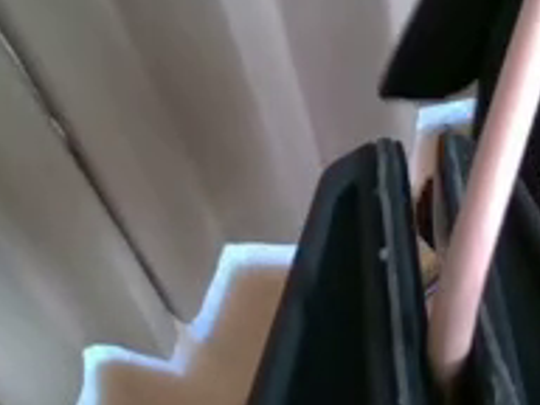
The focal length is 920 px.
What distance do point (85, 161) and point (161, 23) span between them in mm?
169

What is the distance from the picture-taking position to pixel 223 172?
4.067ft

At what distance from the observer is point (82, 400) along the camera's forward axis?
1.326 m

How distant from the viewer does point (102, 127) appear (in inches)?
39.14

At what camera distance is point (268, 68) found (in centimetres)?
114.1

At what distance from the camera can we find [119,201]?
1060 mm

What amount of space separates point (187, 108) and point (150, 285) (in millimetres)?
245

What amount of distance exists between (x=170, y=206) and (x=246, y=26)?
26.8 cm

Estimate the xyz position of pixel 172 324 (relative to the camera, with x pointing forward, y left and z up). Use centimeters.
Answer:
(130.4, 13.4, -17.2)

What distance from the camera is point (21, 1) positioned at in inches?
32.27

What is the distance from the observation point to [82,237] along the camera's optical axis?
1076mm

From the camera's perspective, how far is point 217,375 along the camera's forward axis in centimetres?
131.4

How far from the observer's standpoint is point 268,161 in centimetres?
122.3

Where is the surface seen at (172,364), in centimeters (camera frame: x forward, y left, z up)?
(133.4, 13.7, -23.3)

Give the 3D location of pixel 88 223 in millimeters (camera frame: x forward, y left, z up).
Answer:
(1048, 200, -24)
